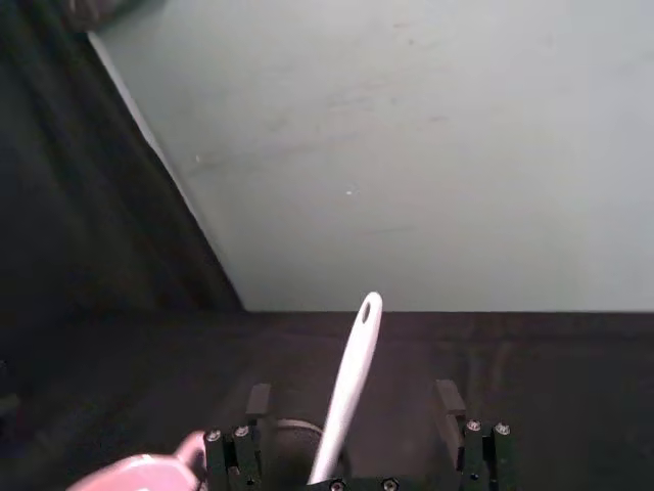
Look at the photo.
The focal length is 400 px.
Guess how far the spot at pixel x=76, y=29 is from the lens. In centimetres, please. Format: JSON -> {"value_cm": 76.8}
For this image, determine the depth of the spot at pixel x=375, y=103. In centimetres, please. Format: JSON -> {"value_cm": 65.0}
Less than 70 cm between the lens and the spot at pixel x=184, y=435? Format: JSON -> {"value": true}
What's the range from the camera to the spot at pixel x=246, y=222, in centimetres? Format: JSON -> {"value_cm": 91.1}
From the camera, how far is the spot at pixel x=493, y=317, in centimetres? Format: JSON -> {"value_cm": 39.2}
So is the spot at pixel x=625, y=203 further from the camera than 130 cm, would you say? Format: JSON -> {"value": false}
